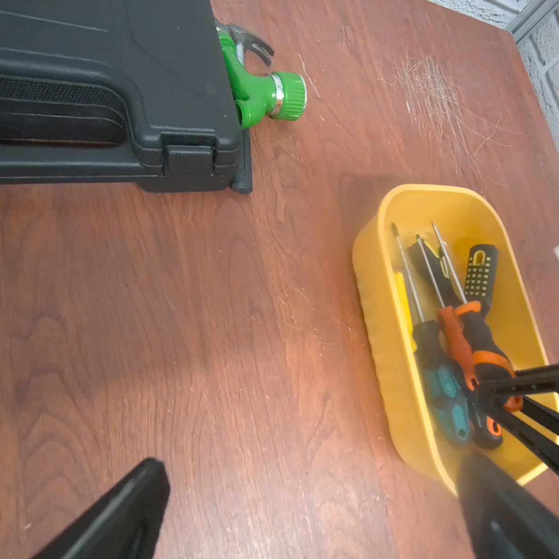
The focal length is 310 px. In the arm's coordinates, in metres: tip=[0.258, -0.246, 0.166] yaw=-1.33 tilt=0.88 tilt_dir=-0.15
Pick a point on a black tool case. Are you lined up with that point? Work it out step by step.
Black tool case: at (36, 90)
Going straight down, the gripper lands at: (227, 427)
Offset right in the image ≈ -0.135 m
Offset up in the image ≈ 0.180 m
Image right, in the arm's axes = (cos(yaw), sin(yaw)) = (cos(-1.33), sin(-1.33)) = (0.238, -0.971)
Image up, in the arm's axes = (-sin(yaw), cos(yaw)) = (0.971, 0.238)
Move = offset right · image right + offset up · image up = -0.135 · (0.238, -0.971) + 0.180 · (0.971, 0.238) = (0.143, 0.174) m
Goal = tip + move = (0.258, -0.246) + (0.143, 0.174) = (0.401, -0.072) m
Distance to move = √(0.143² + 0.174²) = 0.225 m
Lined up (within 0.02 m)? 0.225 ≥ 0.02, so no
